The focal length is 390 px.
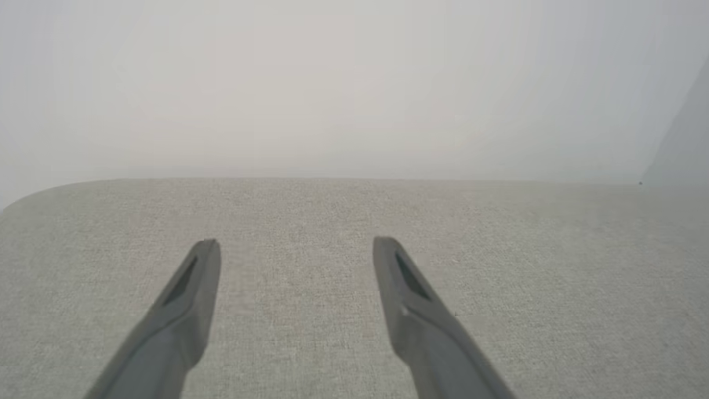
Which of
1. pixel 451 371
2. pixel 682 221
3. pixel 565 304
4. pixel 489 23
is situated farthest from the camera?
pixel 489 23

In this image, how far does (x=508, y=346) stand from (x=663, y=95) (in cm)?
65.8

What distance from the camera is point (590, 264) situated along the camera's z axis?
0.343 m

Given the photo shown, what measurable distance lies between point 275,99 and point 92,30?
248 mm

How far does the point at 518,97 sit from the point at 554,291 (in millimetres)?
407

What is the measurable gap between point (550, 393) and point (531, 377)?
0.013m

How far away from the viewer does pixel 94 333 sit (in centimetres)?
23.5

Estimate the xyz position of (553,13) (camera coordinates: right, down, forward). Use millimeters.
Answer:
(280, -264, 568)

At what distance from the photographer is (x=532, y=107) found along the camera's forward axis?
2.119 ft

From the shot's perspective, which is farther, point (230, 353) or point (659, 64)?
point (659, 64)

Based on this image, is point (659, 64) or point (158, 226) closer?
point (158, 226)

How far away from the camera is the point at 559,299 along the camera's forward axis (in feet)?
1.000

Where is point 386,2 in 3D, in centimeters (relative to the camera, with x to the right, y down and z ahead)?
(4.1, -25.7, 50.2)

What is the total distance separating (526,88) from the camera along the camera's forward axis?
2.048ft

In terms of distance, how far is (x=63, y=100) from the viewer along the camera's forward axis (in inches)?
18.32

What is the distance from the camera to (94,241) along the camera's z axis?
1.028ft

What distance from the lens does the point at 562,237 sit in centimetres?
37.2

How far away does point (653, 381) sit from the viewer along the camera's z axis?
0.256 meters

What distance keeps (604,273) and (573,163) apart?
452 mm

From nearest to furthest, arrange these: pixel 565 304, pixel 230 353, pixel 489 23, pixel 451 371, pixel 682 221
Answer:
1. pixel 451 371
2. pixel 230 353
3. pixel 565 304
4. pixel 682 221
5. pixel 489 23

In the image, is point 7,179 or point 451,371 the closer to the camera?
point 451,371

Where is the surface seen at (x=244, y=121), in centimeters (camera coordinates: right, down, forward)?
(-16.0, -11.4, 54.1)

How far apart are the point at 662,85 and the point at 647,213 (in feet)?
1.274
